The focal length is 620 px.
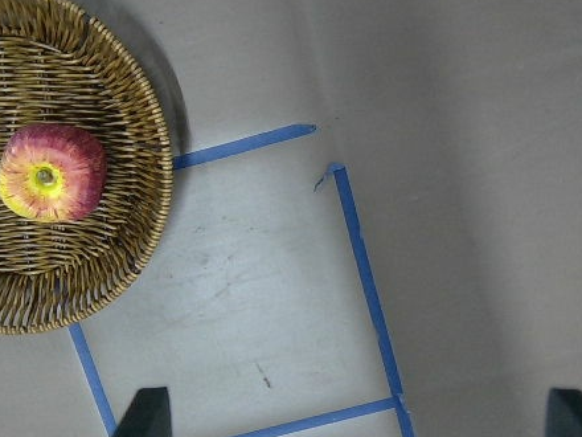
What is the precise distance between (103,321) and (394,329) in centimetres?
23.2

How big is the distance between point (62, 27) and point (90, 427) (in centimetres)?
32.0

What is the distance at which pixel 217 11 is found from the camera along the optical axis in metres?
0.439

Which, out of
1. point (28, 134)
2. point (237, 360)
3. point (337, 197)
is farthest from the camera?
point (237, 360)

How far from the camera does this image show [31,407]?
518mm

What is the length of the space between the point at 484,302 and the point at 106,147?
0.314 meters

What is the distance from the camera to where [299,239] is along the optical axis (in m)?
0.479

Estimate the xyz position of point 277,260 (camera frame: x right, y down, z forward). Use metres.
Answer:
(-0.011, 0.032, 0.484)

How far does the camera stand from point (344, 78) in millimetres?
450

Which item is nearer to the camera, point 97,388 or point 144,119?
point 144,119

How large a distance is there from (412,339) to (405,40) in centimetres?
23.2

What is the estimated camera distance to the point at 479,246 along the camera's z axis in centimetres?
47.7

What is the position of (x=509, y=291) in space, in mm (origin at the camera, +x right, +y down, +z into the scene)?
(173, 58, 486)

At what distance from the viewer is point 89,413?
518 millimetres

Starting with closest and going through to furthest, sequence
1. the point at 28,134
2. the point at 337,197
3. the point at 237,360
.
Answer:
the point at 28,134, the point at 337,197, the point at 237,360

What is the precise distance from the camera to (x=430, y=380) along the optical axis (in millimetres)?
504

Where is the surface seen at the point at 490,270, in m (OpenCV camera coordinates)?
(0.156, 0.041, 0.482)

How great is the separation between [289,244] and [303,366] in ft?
0.337

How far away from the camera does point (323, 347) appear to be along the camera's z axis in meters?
0.499

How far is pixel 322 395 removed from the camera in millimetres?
509

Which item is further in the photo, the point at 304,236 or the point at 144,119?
the point at 304,236

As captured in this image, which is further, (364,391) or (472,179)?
(364,391)

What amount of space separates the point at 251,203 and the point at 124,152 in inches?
3.98
